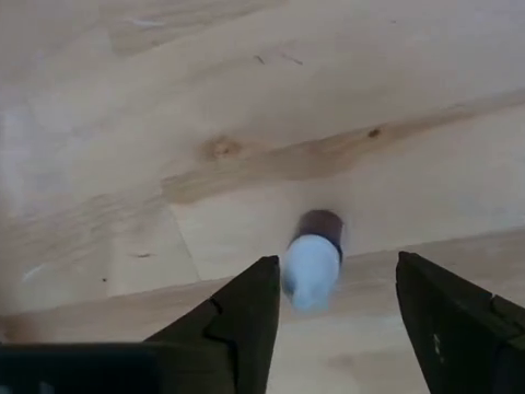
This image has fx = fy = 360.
fingertips to the tiny vial at x=314, y=261 (mm): 11
